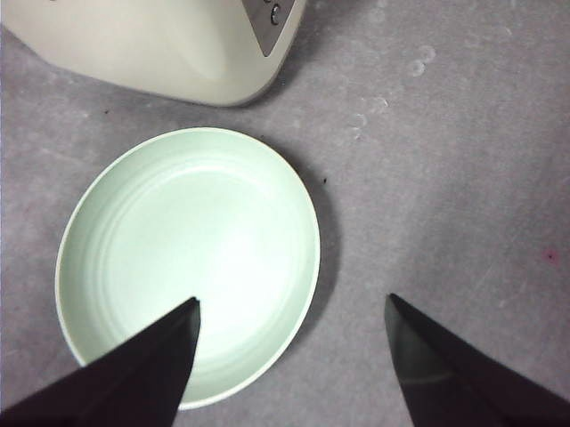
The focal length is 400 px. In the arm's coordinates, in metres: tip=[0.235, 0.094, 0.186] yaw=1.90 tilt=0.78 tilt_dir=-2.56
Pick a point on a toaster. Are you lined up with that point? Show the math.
Toaster: pixel (212, 52)
Going straight down, the gripper lands at: (351, 344)
Error right in the picture ~ -0.071 m
Error up in the picture ~ 0.178 m
Picture right, in the arm's axes = (cos(yaw), sin(yaw)) = (cos(1.90), sin(1.90)) = (-0.323, 0.946)
Picture up, in the arm's axes = (-sin(yaw), cos(yaw)) = (-0.946, -0.323)
Move = error right * picture right + error up * picture up = -0.071 * (-0.323, 0.946) + 0.178 * (-0.946, -0.323) = (-0.145, -0.125) m
Target = tip + move = (0.235, 0.094) + (-0.145, -0.125) = (0.090, -0.031) m
Length of the move = sqrt((-0.145)**2 + (-0.125)**2) = 0.191 m
Lined up (within 0.02 m)? 0.191 >= 0.02, so no
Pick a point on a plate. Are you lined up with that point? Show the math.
Plate: pixel (200, 213)
Going straight down, the gripper lands at: (351, 344)
Error right in the picture ~ -0.112 m
Error up in the picture ~ 0.099 m
Picture right, in the arm's axes = (cos(yaw), sin(yaw)) = (cos(1.90), sin(1.90)) = (-0.323, 0.946)
Picture up, in the arm's axes = (-sin(yaw), cos(yaw)) = (-0.946, -0.323)
Move = error right * picture right + error up * picture up = -0.112 * (-0.323, 0.946) + 0.099 * (-0.946, -0.323) = (-0.057, -0.138) m
Target = tip + move = (0.235, 0.094) + (-0.057, -0.138) = (0.178, -0.044) m
Length of the move = sqrt((-0.057)**2 + (-0.138)**2) = 0.149 m
Lined up (within 0.02 m)? 0.149 >= 0.02, so no
